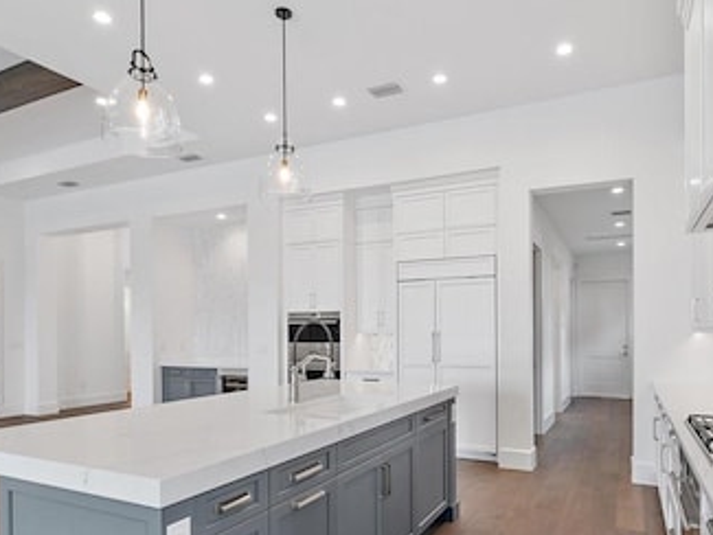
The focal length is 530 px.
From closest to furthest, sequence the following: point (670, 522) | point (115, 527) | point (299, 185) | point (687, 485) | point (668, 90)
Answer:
point (115, 527), point (687, 485), point (670, 522), point (299, 185), point (668, 90)

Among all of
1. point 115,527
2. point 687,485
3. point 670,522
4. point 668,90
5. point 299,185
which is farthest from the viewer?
point 668,90

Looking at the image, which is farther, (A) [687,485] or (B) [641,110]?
(B) [641,110]

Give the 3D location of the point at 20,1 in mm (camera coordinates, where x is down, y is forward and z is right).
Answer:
(-1625, 3822, -2089)

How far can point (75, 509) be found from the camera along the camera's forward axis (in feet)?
4.71

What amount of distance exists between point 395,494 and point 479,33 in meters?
3.14

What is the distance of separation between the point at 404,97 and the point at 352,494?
3.72 m

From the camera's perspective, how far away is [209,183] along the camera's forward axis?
7073 millimetres

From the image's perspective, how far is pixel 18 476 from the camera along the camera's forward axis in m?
1.50

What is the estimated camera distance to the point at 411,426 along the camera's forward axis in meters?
2.76

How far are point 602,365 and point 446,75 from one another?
290 inches

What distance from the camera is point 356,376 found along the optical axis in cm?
552

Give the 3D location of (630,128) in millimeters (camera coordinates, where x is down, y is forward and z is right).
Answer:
(-1113, 4497, 2301)

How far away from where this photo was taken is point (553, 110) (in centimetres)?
484

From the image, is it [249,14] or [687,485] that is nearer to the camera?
[687,485]

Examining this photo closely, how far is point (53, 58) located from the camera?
4534 mm

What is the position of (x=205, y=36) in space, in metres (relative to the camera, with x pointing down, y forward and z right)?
(-1.58, 4.14, -1.04)

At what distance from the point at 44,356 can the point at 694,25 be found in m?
9.05

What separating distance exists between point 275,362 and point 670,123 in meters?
4.53

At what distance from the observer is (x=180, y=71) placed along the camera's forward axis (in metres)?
4.71

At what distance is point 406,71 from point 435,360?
2570 millimetres

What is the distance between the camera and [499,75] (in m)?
4.51
